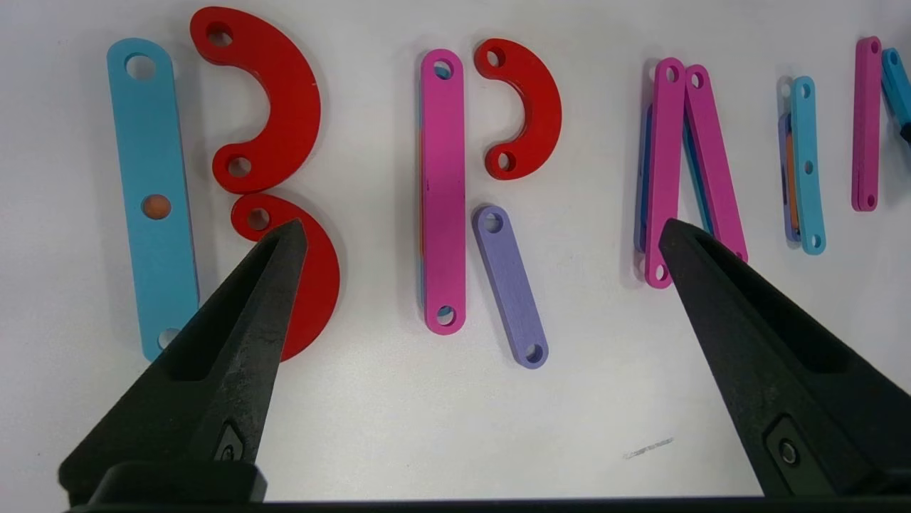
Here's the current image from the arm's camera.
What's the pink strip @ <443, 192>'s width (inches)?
around 0.8 in
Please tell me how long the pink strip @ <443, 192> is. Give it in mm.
around 131 mm
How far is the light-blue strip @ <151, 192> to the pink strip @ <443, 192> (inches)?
around 4.6 in
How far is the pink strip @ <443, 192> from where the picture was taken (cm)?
around 21.2 cm
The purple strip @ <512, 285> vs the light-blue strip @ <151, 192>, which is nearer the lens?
the light-blue strip
